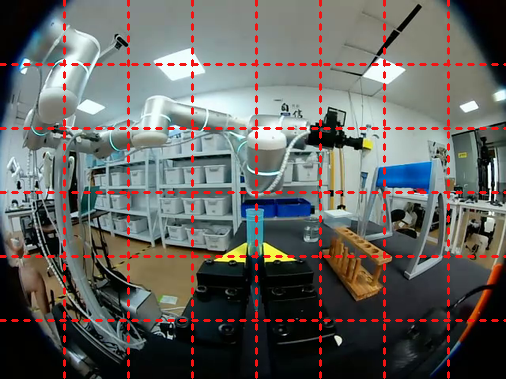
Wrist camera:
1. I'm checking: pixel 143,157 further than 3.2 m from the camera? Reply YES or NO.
NO
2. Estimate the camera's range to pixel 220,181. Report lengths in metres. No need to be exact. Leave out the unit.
2.1
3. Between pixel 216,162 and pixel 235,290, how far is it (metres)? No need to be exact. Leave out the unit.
2.5
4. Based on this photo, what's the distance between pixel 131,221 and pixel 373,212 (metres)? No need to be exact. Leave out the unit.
4.2
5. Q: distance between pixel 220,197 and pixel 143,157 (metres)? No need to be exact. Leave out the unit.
1.4
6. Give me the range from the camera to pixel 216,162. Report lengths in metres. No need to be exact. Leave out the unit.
2.5
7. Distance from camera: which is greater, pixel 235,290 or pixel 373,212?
pixel 373,212
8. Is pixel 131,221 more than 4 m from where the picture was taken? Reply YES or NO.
NO
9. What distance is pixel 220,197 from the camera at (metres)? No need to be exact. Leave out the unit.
2.3
